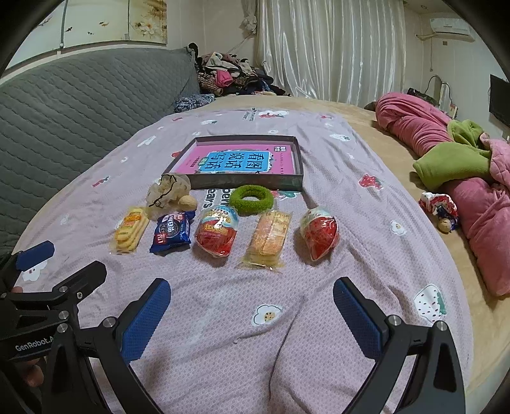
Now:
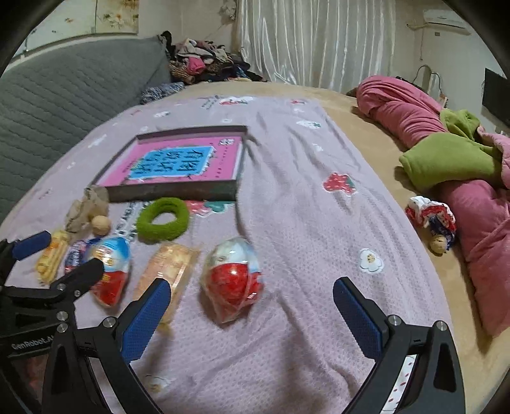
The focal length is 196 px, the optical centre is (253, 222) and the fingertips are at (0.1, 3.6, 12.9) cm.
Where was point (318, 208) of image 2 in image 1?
[359, 196]
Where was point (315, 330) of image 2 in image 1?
[371, 264]
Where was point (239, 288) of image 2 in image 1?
[332, 232]
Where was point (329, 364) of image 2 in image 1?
[386, 284]
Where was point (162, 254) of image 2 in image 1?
[268, 217]
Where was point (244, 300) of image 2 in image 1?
[333, 241]
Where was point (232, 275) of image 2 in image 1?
[327, 223]
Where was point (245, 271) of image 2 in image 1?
[334, 222]
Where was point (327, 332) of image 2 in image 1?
[379, 267]
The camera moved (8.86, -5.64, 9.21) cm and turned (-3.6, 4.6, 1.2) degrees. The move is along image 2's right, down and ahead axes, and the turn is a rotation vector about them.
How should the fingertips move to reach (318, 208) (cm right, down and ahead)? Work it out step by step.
Match in image 1: (359, 196)
Lens distortion: too large to triangulate
Estimated depth ≈ 26.3 cm
Right of the camera ≈ 9.1 cm
Down from the camera ≈ -2.0 cm
Offset = (right, down, depth) - fingertips = (9.1, -2.0, 26.3) - (0.1, 3.6, 12.9) = (9.0, -5.6, 13.4) cm
Is that point where the fingertips would close? no
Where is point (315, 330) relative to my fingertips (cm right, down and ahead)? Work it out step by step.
Match in image 1: (371, 264)
Lens distortion: too large to triangulate
Estimated depth ≈ 14.8 cm
Right of the camera ≈ 5.4 cm
Down from the camera ≈ 9.5 cm
Offset = (right, down, depth) - fingertips = (5.4, 9.5, 14.8) - (0.1, 3.6, 12.9) = (5.3, 5.9, 1.9) cm
Is that point where the fingertips would close? no
